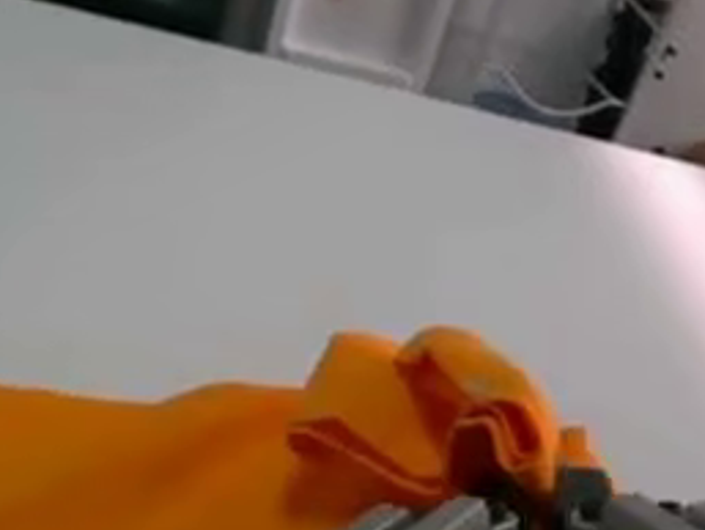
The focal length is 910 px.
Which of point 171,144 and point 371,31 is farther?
point 371,31

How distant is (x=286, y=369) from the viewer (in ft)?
1.252

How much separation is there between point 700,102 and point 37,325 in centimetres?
201.5

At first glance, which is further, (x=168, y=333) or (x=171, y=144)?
(x=171, y=144)

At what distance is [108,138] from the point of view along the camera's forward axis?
0.494 m

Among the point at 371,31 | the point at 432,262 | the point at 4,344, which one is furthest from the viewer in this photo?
the point at 371,31

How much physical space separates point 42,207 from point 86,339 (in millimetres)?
91

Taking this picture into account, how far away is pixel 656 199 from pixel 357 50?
1.051 m

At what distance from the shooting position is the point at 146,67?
0.576 meters

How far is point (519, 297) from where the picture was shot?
475mm

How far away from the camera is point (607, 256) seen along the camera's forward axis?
540 mm

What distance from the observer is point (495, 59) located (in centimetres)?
195.6

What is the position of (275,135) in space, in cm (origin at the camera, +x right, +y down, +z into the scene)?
(-4.3, -7.6, 55.0)

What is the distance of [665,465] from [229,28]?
1463mm

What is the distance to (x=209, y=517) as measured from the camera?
285 mm

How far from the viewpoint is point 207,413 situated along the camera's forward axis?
0.300 metres

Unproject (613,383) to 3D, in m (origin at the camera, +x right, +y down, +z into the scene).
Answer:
(0.129, 0.058, 0.433)

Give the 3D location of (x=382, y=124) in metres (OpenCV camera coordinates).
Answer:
(0.022, -0.092, 0.601)

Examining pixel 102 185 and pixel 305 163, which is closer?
pixel 102 185

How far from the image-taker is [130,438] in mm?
293

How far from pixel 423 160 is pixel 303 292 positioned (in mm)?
181

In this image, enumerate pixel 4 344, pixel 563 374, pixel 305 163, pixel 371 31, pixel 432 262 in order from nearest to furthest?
pixel 4 344 < pixel 563 374 < pixel 432 262 < pixel 305 163 < pixel 371 31

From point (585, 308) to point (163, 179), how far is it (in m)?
0.231
